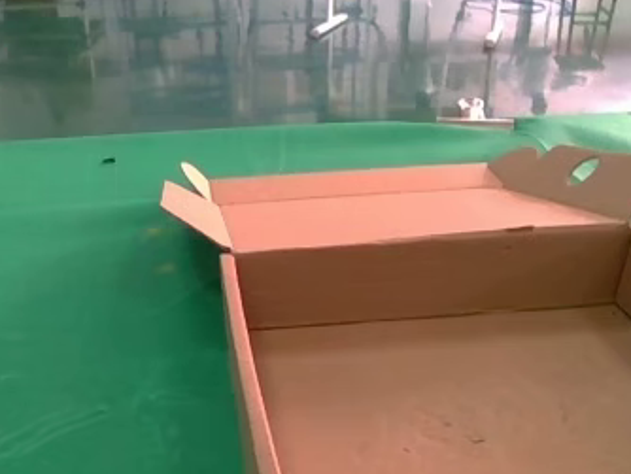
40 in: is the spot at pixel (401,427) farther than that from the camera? Nope.
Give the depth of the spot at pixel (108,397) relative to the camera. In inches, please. About 15.2 in.
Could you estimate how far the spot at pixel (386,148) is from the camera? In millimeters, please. About 714 mm.
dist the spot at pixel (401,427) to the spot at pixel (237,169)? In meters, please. About 0.357 m.
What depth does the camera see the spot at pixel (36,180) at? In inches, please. About 25.1 in.
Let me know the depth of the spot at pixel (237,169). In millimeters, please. About 671 mm.
